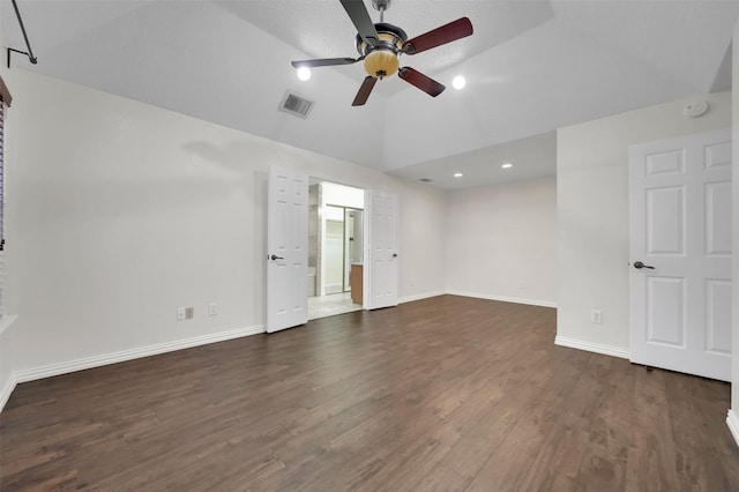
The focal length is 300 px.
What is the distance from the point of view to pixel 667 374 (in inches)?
103

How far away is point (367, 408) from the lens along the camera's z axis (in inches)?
81.0

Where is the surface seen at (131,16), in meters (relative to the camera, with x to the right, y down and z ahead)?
(-1.91, -1.83, 2.40)

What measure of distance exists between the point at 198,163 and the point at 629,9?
161 inches

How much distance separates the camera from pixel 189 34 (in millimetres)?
2641

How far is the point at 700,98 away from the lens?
8.73 feet

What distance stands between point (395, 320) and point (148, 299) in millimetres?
3042

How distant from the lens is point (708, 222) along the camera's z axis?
8.37 ft

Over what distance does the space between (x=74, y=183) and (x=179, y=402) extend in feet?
7.04

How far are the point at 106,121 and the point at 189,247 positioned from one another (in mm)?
1362

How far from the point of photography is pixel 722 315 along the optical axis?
2.48m

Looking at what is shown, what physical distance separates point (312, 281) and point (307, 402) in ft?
15.5

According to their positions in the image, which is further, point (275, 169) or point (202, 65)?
point (275, 169)

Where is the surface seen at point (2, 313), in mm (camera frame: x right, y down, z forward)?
(-2549, 470, 2086)

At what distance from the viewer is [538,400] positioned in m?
2.18

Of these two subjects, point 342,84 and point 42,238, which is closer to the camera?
point 42,238

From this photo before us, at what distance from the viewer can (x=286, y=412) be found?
200 centimetres

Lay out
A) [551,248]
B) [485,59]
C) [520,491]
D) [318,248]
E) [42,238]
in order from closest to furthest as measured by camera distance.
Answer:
1. [520,491]
2. [42,238]
3. [485,59]
4. [551,248]
5. [318,248]

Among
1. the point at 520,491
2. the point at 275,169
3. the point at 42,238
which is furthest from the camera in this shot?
the point at 275,169

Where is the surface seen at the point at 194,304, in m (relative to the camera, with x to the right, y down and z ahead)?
(-1.92, 0.64, 3.30)

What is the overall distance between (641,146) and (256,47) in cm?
380

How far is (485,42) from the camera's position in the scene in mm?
2939

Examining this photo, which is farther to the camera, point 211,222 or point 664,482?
point 211,222
